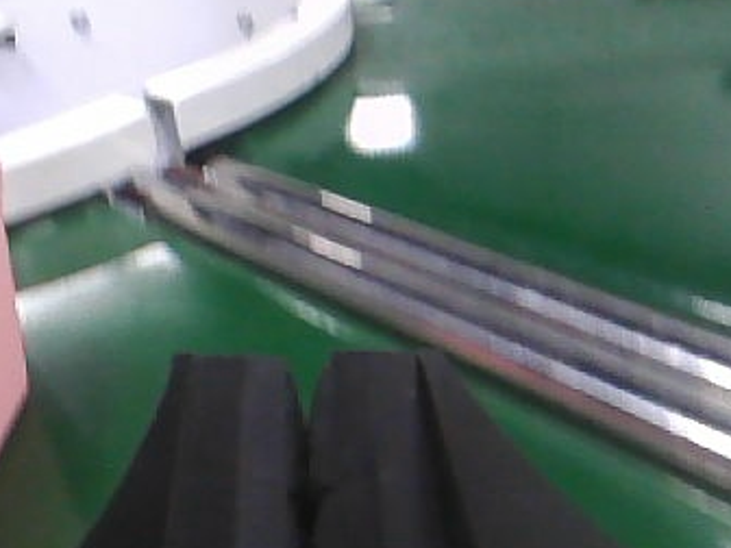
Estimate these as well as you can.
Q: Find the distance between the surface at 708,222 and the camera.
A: 52.3 cm.
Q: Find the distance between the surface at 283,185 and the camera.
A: 61.7 cm.
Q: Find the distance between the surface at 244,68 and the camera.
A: 67.8 cm.
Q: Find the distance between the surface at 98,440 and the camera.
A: 41.7 cm.
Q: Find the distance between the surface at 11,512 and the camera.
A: 38.7 cm.
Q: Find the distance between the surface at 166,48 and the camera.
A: 105.9 cm.
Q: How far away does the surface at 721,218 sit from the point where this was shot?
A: 52.6 cm.
